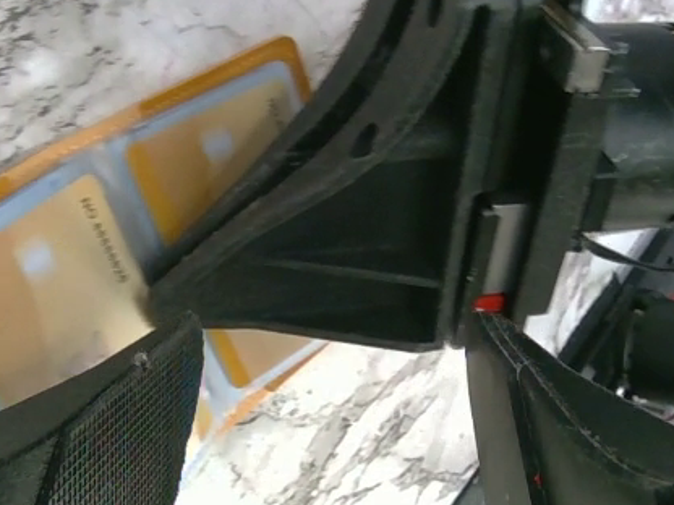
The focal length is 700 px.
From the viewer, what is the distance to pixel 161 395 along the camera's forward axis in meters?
0.120

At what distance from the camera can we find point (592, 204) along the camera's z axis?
0.561 ft

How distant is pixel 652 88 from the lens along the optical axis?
166mm

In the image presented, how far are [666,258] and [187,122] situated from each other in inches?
13.71

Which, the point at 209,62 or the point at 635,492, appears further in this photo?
the point at 209,62

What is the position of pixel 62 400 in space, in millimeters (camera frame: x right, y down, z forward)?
(-37, 20, 96)

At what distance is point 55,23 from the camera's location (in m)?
0.180

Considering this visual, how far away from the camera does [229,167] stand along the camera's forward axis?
21.4 centimetres

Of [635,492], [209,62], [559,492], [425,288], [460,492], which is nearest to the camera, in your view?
[635,492]

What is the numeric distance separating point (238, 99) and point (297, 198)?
0.061m

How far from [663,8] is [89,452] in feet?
1.426

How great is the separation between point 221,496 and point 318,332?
0.079 meters

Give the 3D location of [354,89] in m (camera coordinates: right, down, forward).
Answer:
(0.004, -0.041, 0.176)

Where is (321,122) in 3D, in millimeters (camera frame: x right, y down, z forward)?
(-4, -34, 180)

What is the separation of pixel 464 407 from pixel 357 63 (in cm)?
19.6

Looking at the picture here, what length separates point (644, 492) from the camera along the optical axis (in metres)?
0.058

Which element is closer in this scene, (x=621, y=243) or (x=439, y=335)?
(x=439, y=335)

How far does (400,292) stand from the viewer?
192mm

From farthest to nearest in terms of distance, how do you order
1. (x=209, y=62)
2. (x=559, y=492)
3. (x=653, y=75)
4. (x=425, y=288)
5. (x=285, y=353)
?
(x=285, y=353)
(x=209, y=62)
(x=425, y=288)
(x=653, y=75)
(x=559, y=492)

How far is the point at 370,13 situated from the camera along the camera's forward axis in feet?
0.579

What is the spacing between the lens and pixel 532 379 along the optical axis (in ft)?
0.335

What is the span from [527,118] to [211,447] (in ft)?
0.477

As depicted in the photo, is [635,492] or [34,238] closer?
[635,492]
